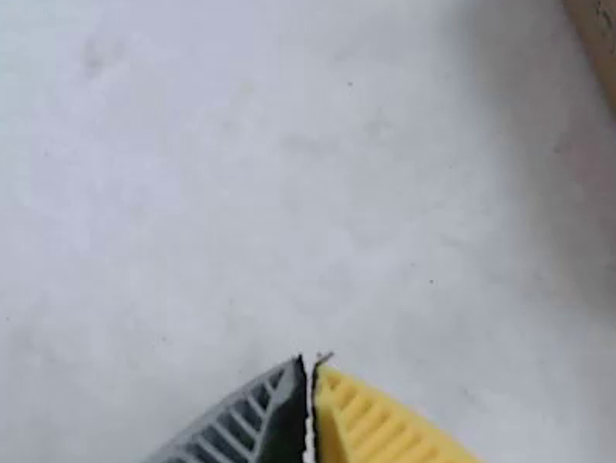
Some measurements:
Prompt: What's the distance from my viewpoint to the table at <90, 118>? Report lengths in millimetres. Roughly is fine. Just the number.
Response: 253

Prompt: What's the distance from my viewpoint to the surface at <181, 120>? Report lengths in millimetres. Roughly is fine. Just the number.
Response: 239

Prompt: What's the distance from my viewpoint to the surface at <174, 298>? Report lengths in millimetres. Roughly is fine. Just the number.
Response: 206

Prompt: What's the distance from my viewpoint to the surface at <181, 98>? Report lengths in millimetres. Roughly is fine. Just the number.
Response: 244

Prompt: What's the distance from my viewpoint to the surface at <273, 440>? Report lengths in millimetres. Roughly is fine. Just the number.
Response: 112

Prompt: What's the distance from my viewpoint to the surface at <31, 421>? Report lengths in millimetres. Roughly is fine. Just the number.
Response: 200

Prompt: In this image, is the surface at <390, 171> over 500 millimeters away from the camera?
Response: no

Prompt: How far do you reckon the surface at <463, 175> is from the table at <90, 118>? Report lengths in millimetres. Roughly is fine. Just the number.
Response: 134

